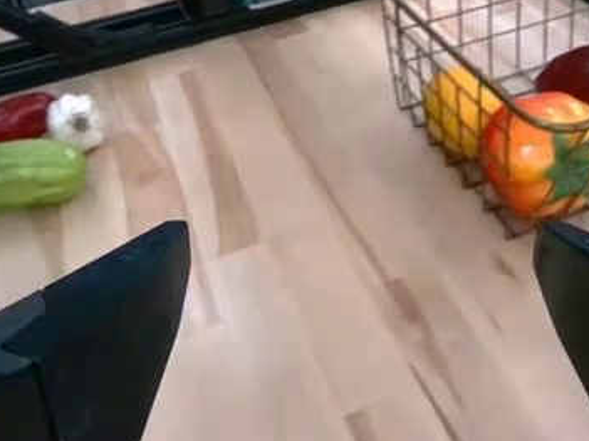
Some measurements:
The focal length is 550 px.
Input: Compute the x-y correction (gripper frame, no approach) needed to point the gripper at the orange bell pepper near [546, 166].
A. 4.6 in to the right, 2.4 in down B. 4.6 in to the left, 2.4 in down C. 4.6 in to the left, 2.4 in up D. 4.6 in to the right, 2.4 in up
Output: A
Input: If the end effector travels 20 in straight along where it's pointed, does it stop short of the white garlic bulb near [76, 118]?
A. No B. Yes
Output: A
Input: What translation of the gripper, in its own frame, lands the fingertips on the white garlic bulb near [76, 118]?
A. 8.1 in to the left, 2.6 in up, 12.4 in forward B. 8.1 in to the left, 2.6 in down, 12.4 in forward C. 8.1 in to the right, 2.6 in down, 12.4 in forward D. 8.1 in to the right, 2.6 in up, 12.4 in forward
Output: B
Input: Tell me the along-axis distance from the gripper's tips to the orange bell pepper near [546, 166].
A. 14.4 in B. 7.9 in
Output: B
